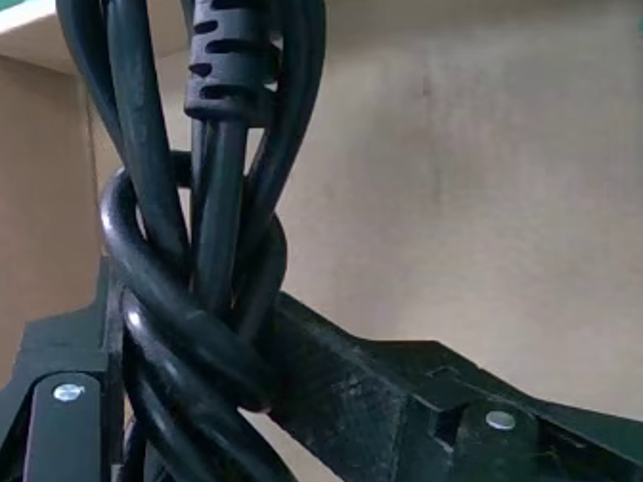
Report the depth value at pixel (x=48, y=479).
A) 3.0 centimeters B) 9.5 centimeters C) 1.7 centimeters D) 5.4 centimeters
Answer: B
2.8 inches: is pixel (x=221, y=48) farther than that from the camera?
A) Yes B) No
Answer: A
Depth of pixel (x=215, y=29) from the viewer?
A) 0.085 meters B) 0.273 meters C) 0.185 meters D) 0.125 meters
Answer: D
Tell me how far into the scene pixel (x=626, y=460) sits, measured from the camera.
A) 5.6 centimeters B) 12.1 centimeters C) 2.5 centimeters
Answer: B
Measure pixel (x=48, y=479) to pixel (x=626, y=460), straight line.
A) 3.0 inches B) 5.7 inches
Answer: A
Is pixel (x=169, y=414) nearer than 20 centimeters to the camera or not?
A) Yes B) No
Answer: A
